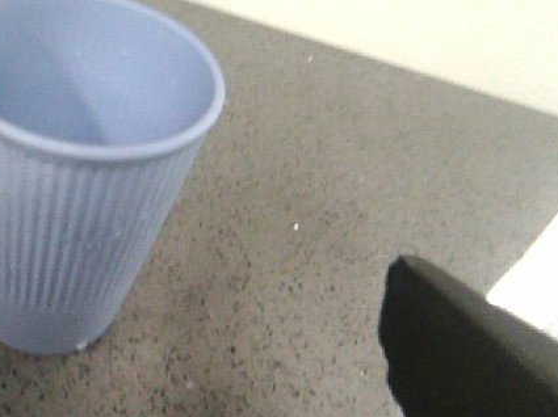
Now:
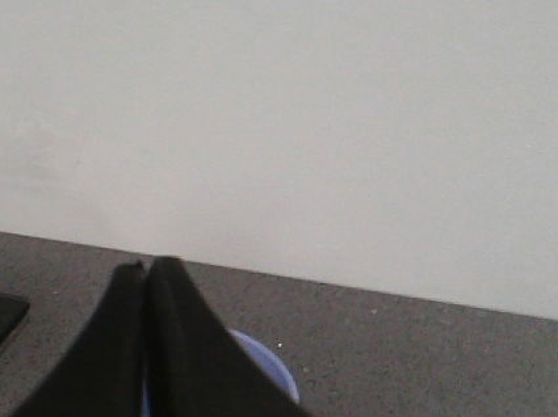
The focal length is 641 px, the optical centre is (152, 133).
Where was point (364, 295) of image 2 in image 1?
[303, 42]
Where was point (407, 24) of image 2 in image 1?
out of view
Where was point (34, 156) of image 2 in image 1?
out of view
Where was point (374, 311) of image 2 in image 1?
[310, 58]
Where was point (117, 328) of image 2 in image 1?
on the gripper
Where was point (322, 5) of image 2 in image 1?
out of view
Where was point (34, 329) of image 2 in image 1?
out of view
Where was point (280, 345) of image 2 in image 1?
hidden
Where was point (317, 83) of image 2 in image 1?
out of view
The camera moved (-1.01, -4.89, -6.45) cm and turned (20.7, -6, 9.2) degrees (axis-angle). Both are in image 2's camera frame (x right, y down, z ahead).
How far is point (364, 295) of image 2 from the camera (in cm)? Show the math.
Same point in image 1: (303, 42)
Lens distortion: small
Without the rotation = (303, 42) rotated by (-20.7, 6, -9.2) degrees = (380, 247)
Parallax in y = 247 - 295 = -48 px
Pixels from centre = 247 - 133 = 114 px
Depth = (focal length * move down - pixels from centre * move ahead) / parallax = (641 * (-4.89) - 114 * (-6.45)) / (-48) = (-3134.49 - (-735.3)) / (-48) = -2399.19 / (-48) = 50.0 cm
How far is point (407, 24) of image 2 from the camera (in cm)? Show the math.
Same point in image 1: out of view, so can't triangulate
Depth by eye ~ 45.1 cm
